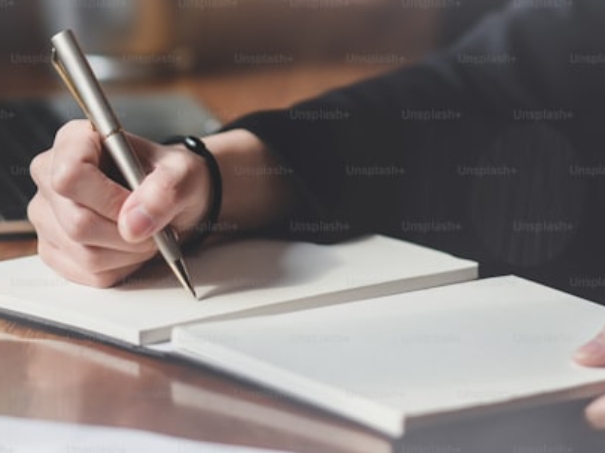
Okay, the point at (x=392, y=15) versus the point at (x=556, y=388): which one's closer to the camera?
[A] the point at (x=556, y=388)
[B] the point at (x=392, y=15)
Answer: A
Is the camera closer to the silver pen than to the point at (x=321, y=20)?
[A] No
[B] Yes
Answer: B
Where along the depth axis is the open notebook @ (x=330, y=325), counting from the camera?
[A] 328.5 centimetres
[B] 163.0 centimetres
[C] 80.9 centimetres
Answer: C
Distance of the point at (x=267, y=33) from the lens?
[A] 115.4 centimetres
[B] 71.2 centimetres
Answer: A
Taking depth into account, what's the distance between the silver pen @ (x=112, y=137) and the open notebook @ (x=330, y=325)?
[A] 5.5 centimetres
[B] 13.8 centimetres
[C] 8.8 centimetres
[D] 21.8 centimetres
Answer: B
